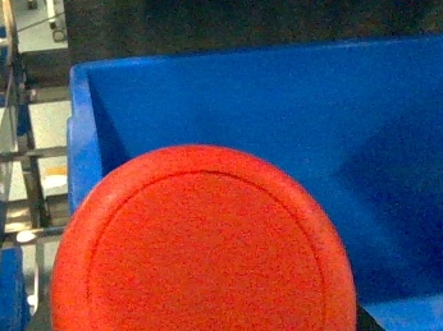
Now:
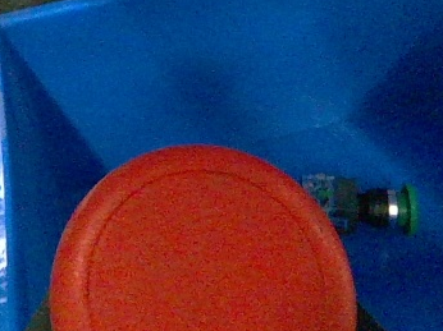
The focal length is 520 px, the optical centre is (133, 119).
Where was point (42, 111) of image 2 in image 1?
[104, 134]
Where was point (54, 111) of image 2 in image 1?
[112, 136]
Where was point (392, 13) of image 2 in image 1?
[369, 96]
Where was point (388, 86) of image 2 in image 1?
[366, 153]
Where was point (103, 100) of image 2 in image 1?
[148, 132]
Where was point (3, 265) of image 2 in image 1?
hidden
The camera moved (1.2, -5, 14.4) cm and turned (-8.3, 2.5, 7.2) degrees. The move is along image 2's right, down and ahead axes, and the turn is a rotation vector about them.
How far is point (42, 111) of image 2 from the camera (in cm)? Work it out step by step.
Same point in image 1: (104, 134)
Lens distortion: small
Corrected for the turn = (104, 134) rotated by (8.3, -2.5, -7.2) degrees = (78, 64)
Shift in y = 64 - 111 = -47 px
Pixels from centre = 64 - 119 = -55 px
Depth = (focal length * move down - pixels from centre * move ahead) / shift = (520 * (-5) - (-55) * 14.4) / (-47) = (-2600 - (-792)) / (-47) = -1808 / (-47) = 38.5 cm
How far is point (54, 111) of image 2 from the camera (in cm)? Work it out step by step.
Same point in image 1: (112, 136)
Lens distortion: small
Corrected for the turn = (112, 136) rotated by (8.3, -2.5, -7.2) degrees = (87, 65)
Shift in y = 65 - 111 = -46 px
Pixels from centre = 65 - 119 = -54 px
Depth = (focal length * move down - pixels from centre * move ahead) / shift = (520 * (-5) - (-54) * 14.4) / (-46) = (-2600 - (-777.6)) / (-46) = -1822.4 / (-46) = 39.6 cm
